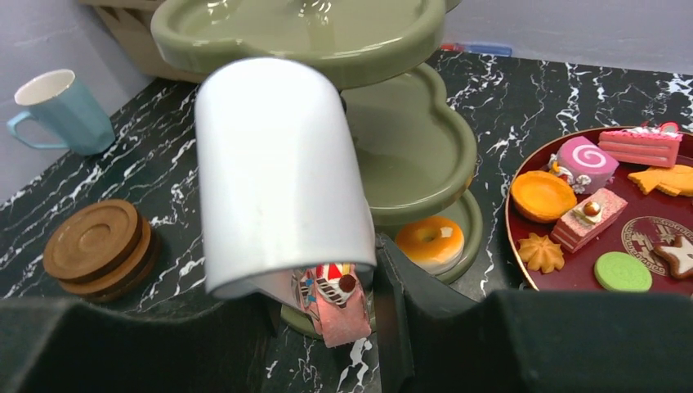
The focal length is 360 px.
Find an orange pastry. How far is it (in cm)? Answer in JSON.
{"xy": [544, 198], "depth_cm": 37.1}
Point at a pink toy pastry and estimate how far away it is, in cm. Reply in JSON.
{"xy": [581, 164], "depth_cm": 37.9}
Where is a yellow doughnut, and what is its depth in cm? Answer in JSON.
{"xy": [429, 239], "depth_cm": 34.7}
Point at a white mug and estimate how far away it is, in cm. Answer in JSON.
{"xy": [287, 221], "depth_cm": 8.5}
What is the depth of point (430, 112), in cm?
31.8
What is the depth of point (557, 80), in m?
0.531
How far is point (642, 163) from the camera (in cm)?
39.0
